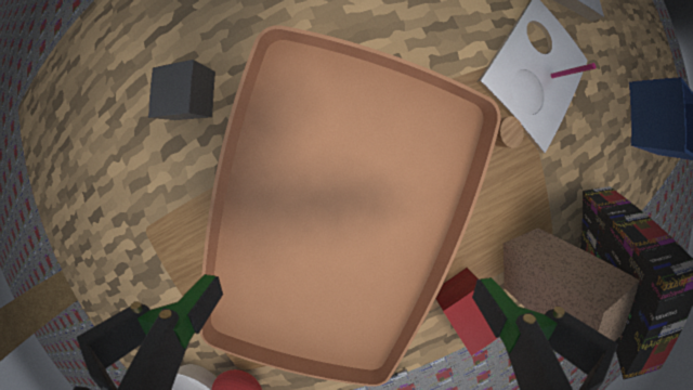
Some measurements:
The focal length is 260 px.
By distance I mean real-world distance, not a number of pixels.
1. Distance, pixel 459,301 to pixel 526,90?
23 cm.
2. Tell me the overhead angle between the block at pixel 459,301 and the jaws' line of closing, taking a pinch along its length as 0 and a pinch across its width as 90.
55 deg.
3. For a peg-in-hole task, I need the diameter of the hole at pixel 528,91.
5 cm.
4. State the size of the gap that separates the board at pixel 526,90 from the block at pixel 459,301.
15 cm.
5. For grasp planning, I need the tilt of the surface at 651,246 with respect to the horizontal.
90 deg.
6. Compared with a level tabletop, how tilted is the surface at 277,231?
0 deg.
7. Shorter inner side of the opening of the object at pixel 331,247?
21 cm.
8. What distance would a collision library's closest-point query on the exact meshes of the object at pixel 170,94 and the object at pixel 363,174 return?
3 cm.
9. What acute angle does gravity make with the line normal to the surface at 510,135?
0 deg.
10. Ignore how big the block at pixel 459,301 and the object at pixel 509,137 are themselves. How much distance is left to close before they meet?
13 cm.
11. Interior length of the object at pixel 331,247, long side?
32 cm.
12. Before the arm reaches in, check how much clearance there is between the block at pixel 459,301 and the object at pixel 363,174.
1 cm.
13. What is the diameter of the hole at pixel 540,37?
4 cm.
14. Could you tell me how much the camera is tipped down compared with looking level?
79 deg.
